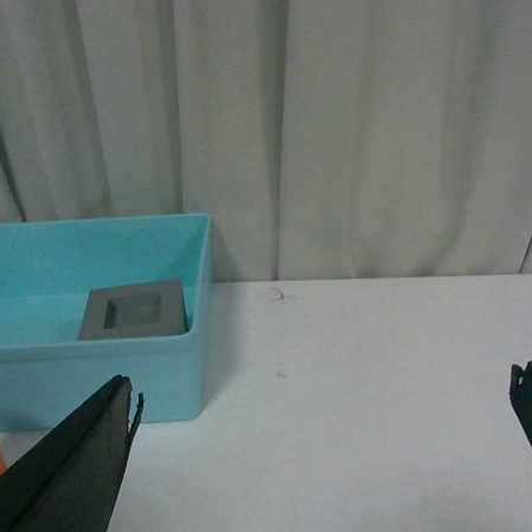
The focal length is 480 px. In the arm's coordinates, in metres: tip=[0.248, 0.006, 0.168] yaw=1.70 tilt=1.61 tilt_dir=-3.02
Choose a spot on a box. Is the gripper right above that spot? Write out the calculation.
Box: at (38, 367)
Where the gripper would land: below the picture
Error right in the picture ≈ -0.194 m
Error up in the picture ≈ 0.219 m
Picture right, in the arm's axes = (cos(yaw), sin(yaw)) = (cos(1.70), sin(1.70)) = (-0.129, 0.992)
Picture up, in the arm's axes = (-sin(yaw), cos(yaw)) = (-0.992, -0.129)
Move = error right · picture right + error up · picture up = -0.194 · (-0.129, 0.992) + 0.219 · (-0.992, -0.129) = (-0.192, -0.221) m
New position = tip + move = (0.248, 0.006) + (-0.192, -0.221) = (0.056, -0.215) m
Length of the move = √((-0.192)² + (-0.221)²) = 0.293 m
Lined up (within 0.02 m)? 0.293 ≥ 0.02, so no
